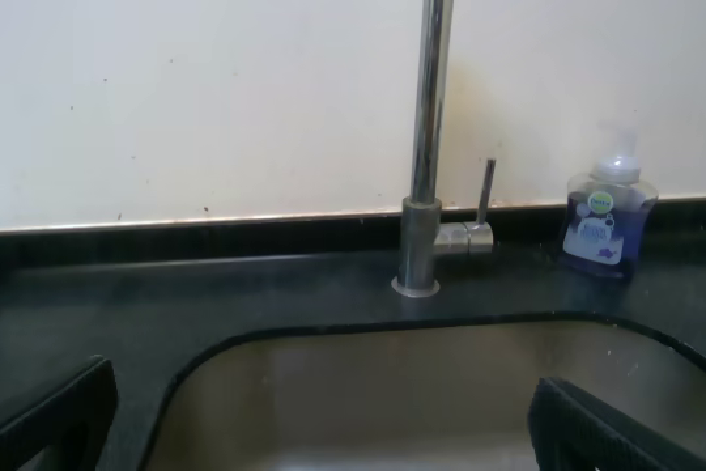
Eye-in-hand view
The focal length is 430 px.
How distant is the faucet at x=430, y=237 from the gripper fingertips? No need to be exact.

32 centimeters.

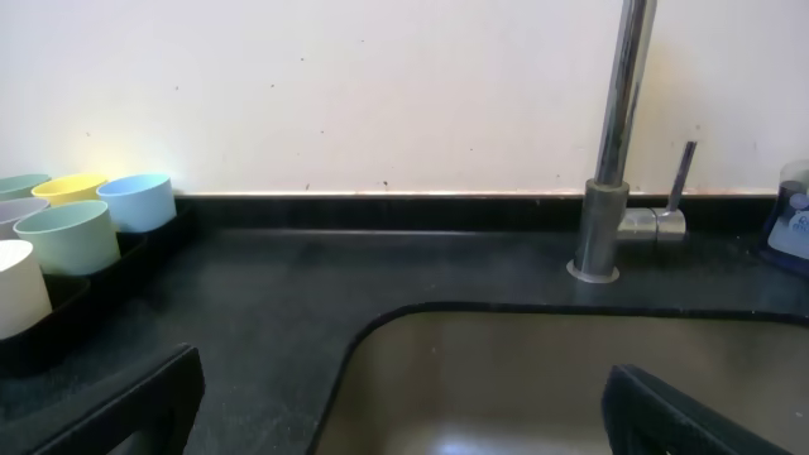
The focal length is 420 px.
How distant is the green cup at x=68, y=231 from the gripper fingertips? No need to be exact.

42 centimeters.

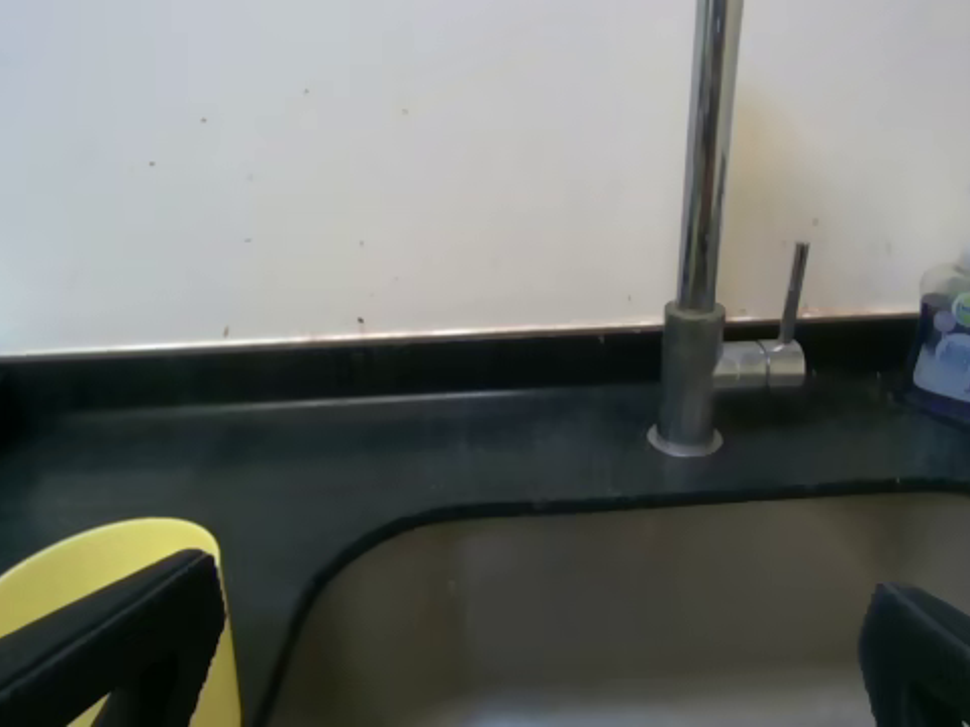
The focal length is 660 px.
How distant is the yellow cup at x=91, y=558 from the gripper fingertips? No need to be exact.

22 centimeters.

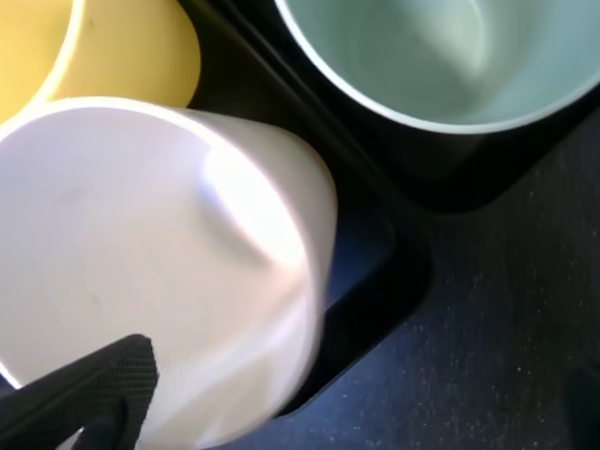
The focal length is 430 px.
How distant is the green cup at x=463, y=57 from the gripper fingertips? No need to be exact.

12 centimeters.

